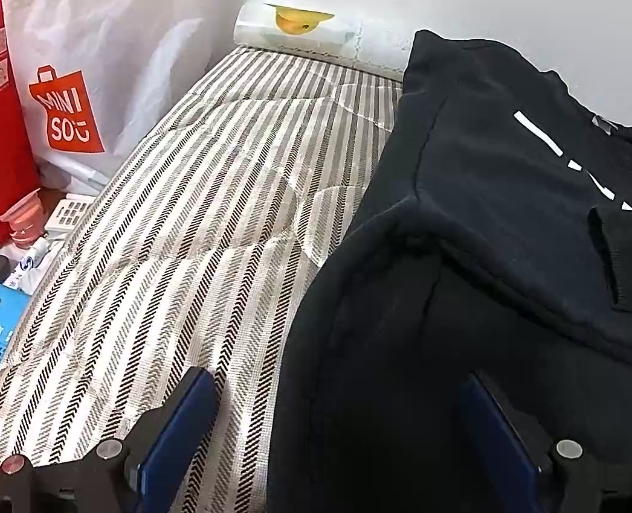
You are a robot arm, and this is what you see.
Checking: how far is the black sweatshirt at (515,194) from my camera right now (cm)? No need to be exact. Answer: About 20 cm
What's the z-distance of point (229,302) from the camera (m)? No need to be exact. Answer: About 0.14 m
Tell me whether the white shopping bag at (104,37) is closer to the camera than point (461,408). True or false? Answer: False
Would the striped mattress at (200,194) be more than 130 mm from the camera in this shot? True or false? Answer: True
